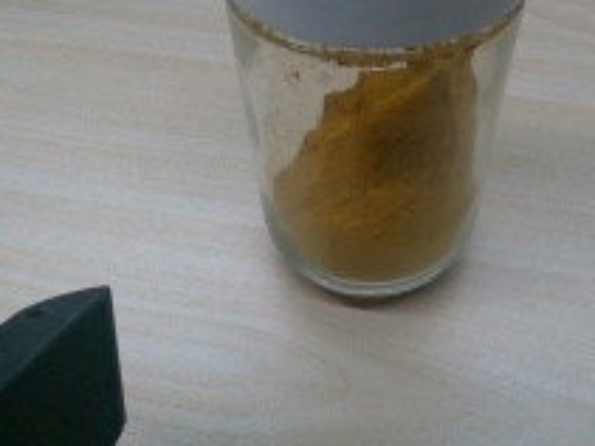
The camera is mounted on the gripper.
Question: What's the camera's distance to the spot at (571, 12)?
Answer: Approx. 24.1cm

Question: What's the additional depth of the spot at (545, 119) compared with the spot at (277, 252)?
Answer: Approx. 2.8cm

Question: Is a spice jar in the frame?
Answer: Yes

